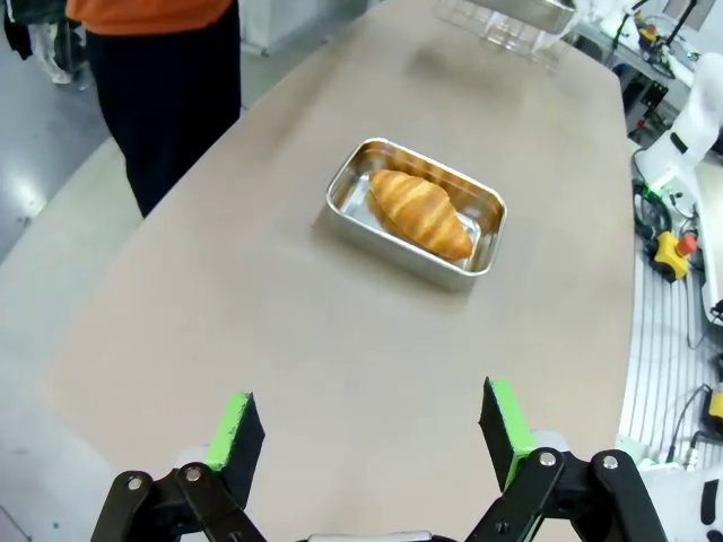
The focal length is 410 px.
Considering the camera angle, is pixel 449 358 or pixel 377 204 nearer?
pixel 449 358

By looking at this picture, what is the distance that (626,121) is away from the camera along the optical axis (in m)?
1.608

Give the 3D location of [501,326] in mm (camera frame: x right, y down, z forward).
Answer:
(145, 39, 435)

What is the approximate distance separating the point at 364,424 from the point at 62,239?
1.451 meters

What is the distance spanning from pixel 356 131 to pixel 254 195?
0.574 feet

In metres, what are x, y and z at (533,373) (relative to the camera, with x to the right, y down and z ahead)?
(0.179, 0.089, 0.416)

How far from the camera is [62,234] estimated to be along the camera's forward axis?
1.216m

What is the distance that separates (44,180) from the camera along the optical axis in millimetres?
1290

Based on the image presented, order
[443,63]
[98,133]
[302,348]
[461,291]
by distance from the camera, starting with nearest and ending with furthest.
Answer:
[302,348], [461,291], [443,63], [98,133]

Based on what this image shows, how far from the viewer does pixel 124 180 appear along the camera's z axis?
1.358 meters

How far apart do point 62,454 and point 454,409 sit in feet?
4.016

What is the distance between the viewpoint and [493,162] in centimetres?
55.3

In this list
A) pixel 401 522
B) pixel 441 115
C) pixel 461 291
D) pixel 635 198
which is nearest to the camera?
pixel 401 522

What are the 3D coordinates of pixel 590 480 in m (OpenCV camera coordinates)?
(0.060, 0.052, 0.092)

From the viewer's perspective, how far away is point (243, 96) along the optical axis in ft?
5.585

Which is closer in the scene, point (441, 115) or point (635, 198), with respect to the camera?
point (441, 115)

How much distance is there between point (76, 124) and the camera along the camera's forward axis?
1.438 meters

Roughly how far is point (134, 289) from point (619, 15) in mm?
2075

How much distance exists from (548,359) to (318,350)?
25.6 cm

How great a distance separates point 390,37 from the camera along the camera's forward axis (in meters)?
0.664

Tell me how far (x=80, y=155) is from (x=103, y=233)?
1.568 ft

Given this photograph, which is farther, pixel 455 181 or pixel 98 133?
pixel 98 133

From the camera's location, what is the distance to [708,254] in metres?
0.719
